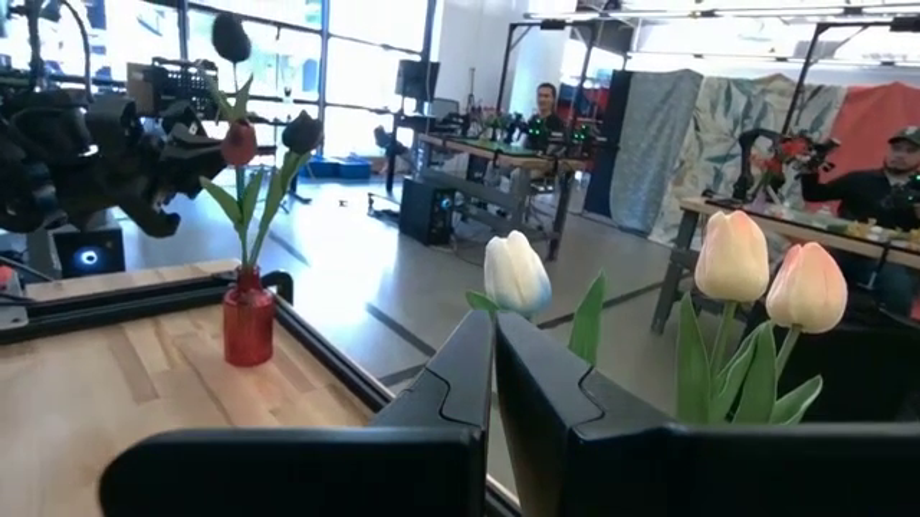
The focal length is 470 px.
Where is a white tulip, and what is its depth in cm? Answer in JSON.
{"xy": [519, 289], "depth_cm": 22.2}
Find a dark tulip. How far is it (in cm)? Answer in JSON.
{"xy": [302, 135], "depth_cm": 49.7}
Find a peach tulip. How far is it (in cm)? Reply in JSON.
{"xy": [733, 263], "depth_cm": 24.1}
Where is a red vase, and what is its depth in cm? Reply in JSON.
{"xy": [247, 299], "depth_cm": 57.7}
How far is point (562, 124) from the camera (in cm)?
370.8
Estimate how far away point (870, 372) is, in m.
1.82
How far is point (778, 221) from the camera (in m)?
2.21
